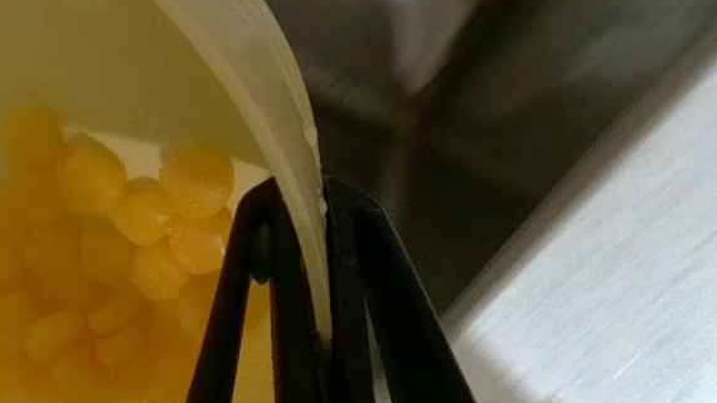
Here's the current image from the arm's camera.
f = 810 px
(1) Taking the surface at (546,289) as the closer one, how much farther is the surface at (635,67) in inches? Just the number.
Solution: 6.6
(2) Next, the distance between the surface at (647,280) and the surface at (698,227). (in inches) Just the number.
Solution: 0.9
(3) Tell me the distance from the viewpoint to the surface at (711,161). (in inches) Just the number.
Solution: 10.2
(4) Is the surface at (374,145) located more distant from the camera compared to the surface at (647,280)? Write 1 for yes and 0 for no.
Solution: 1
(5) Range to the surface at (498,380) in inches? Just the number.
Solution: 12.1
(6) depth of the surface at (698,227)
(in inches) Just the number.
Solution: 10.7
